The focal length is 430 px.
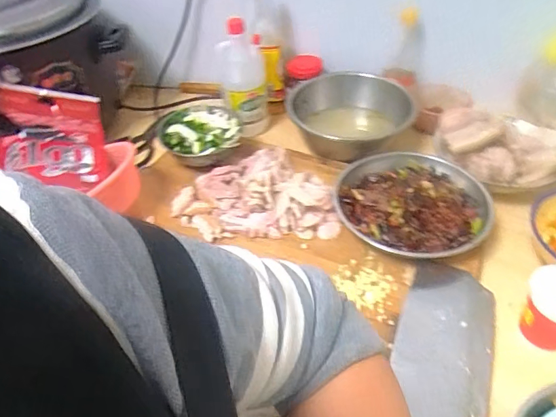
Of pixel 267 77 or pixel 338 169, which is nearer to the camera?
pixel 338 169

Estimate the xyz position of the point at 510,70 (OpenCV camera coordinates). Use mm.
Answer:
(547, -326, 1018)

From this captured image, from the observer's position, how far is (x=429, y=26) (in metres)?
0.875

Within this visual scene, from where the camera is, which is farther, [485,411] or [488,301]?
[488,301]

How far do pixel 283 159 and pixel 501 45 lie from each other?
58.4 cm

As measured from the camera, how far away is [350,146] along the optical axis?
74.4 cm

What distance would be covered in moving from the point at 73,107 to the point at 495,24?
0.835 metres

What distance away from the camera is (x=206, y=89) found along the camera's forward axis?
0.939 meters

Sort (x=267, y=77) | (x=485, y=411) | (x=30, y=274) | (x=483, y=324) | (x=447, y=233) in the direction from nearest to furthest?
(x=30, y=274) → (x=485, y=411) → (x=483, y=324) → (x=447, y=233) → (x=267, y=77)

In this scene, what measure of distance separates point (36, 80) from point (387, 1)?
617 mm

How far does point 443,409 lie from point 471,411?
2.8cm

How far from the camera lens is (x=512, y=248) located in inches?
24.72

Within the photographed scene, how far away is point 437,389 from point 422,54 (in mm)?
751

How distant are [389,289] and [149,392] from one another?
1.418ft

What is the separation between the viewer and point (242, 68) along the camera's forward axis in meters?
0.794

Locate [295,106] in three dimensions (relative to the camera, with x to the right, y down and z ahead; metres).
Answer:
(0.036, -0.207, 0.875)

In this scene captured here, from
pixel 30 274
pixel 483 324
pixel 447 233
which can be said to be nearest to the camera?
pixel 30 274

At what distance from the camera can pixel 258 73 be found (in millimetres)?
815

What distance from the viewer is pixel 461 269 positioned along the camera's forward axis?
1.949 feet

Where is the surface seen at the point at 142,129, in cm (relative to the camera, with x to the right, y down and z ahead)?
(-28.8, -16.8, 91.7)

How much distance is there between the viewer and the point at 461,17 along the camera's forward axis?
2.801ft

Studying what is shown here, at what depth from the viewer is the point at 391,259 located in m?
0.606

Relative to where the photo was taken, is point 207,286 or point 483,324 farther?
point 483,324
